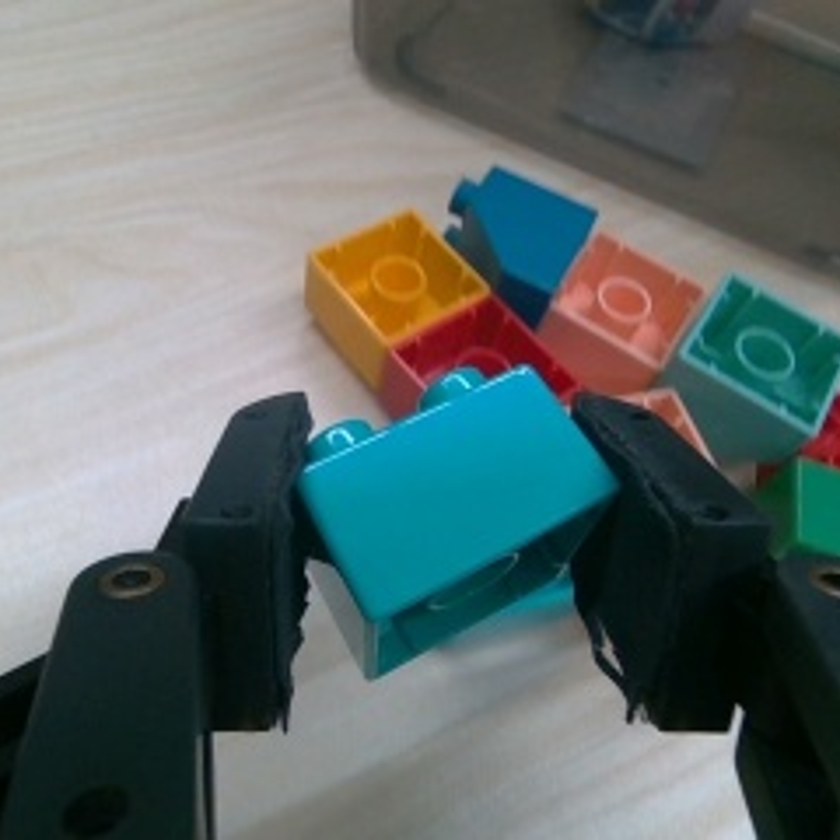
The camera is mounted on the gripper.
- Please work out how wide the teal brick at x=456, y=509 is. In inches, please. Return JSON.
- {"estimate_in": 1.4}
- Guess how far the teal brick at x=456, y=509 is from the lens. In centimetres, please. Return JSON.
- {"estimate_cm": 8.9}
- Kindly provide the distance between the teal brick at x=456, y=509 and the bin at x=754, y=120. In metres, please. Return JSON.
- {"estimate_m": 0.240}
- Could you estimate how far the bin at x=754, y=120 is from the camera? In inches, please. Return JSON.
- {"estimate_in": 10.3}
